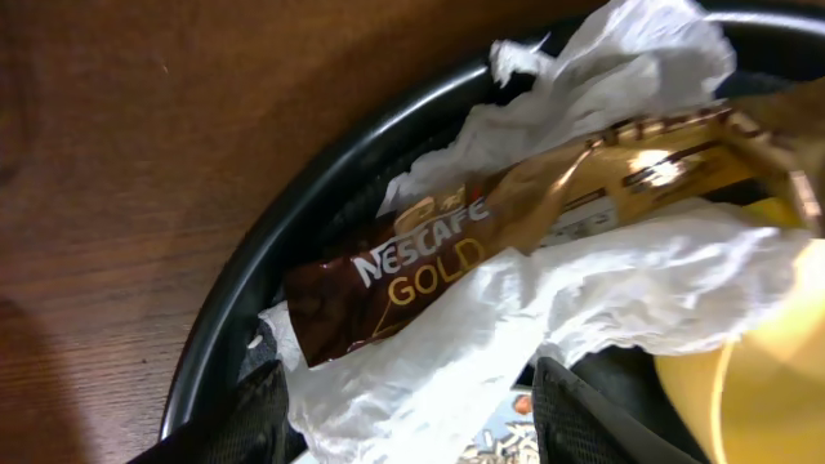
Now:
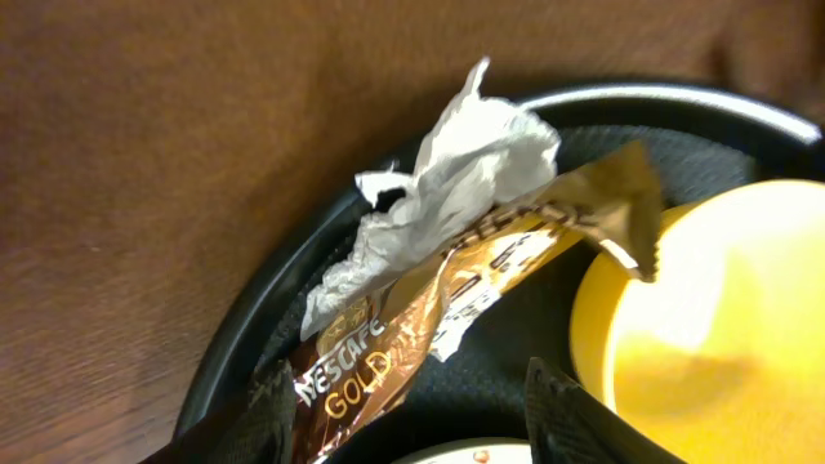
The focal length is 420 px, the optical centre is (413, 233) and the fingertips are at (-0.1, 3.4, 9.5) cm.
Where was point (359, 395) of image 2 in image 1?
[434, 284]
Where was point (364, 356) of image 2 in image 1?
[454, 241]
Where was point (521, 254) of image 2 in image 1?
[662, 178]
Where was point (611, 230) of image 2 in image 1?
[807, 163]
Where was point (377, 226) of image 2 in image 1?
[490, 117]
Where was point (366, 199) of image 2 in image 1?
[497, 74]
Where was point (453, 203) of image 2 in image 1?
[594, 98]
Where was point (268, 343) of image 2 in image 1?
[328, 226]
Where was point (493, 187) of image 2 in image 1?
[654, 85]
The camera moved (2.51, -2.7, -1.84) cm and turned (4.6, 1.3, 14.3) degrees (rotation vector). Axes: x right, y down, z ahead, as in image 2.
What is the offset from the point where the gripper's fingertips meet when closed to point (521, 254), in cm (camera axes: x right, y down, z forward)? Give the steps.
Same point in image 1: (662, 178)
Lens distortion: small
Corrected for the turn = (662, 178) rotated by (-4.6, -1.3, -14.3) degrees = (630, 155)
Shift in x = 630 - 521 = 109 px
Pixels from centre = 630 - 413 = 217 px
Depth = (focal length * move right - pixels from centre * move ahead) / shift = (420 * 2.51 - 217 * (-1.84)) / 109 = (1054.2 - (-399.28)) / 109 = 1453.48 / 109 = 13.3 cm
Right of the camera = (x - centre x) * depth / focal length = (521 - 413) * 13.3 / 420 = 3.4 cm
Down from the camera = (y - centre y) * depth / focal length = (254 - 233) * 13.3 / 420 = 0.7 cm
Offset = (right, down, depth) - fingertips = (3.4, 0.7, 13.3) - (-0.1, 3.4, 9.5) = (3.5, -2.7, 3.8) cm
Between the fingers? no
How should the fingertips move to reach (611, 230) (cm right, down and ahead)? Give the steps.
Same point in image 1: (807, 163)
Lens distortion: small
Corrected for the turn = (807, 163) rotated by (-4.6, -1.3, -14.3) degrees = (758, 108)
Shift in x = 758 - 611 = 147 px
Pixels from centre = 758 - 413 = 345 px
Depth = (focal length * move right - pixels from centre * move ahead) / shift = (420 * 2.51 - 345 * (-1.84)) / 147 = (1054.2 - (-634.8)) / 147 = 1689 / 147 = 11.5 cm
Right of the camera = (x - centre x) * depth / focal length = (611 - 413) * 11.5 / 420 = 5.4 cm
Down from the camera = (y - centre y) * depth / focal length = (230 - 233) * 11.5 / 420 = -0.1 cm
Offset = (right, down, depth) - fingertips = (5.4, -0.1, 11.5) - (-0.1, 3.4, 9.5) = (5.5, -3.5, 2.0) cm
Between the fingers? no
